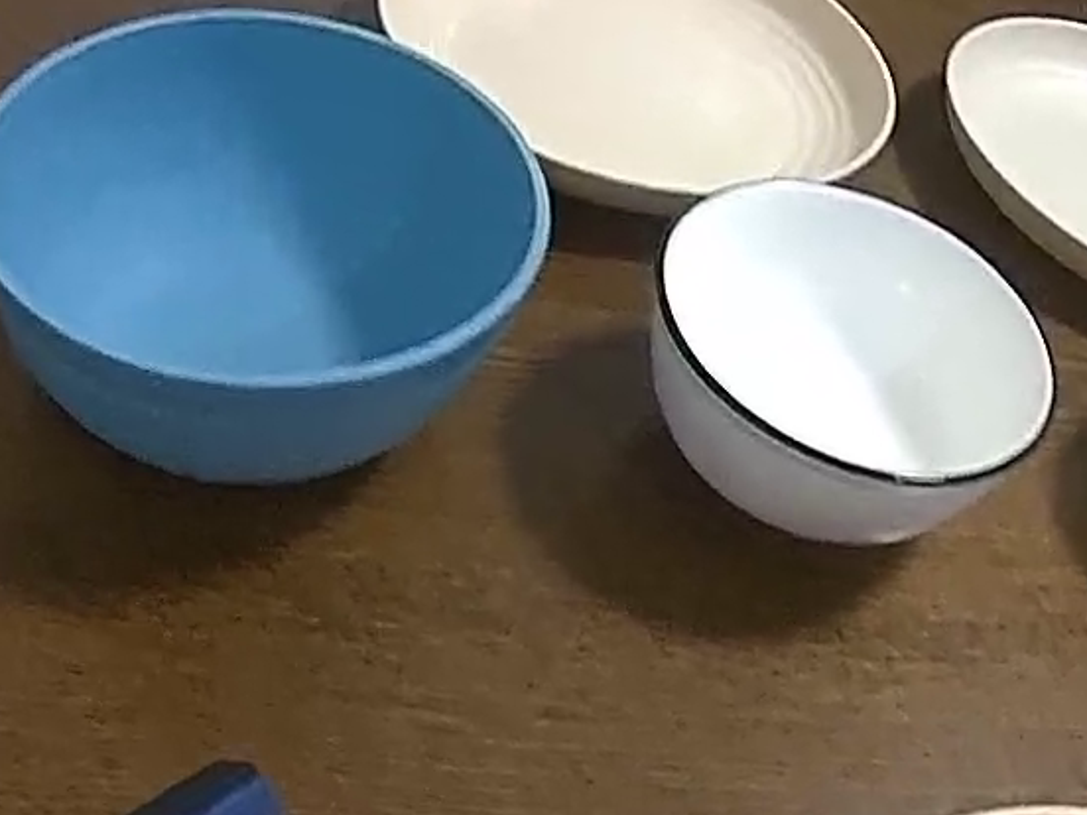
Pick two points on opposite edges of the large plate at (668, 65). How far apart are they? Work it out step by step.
True size ≈ 19.9 cm
Edges: (381, 7), (894, 110)
Apparent size = sqrt((894 - 381)^2 + (110 - 7)^2) = 523 px
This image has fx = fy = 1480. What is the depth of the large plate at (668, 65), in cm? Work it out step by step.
Depth = focal length * true size / apparent size = 1480 * 19.9 / 523 = 56.3 cm
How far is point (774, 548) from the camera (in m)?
0.421
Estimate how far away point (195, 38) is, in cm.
39.4
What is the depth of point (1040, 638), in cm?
42.8
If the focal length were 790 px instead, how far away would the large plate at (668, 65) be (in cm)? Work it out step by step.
Depth = focal length * true size / apparent size = 790 * 19.9 / 523 = 30.1 cm
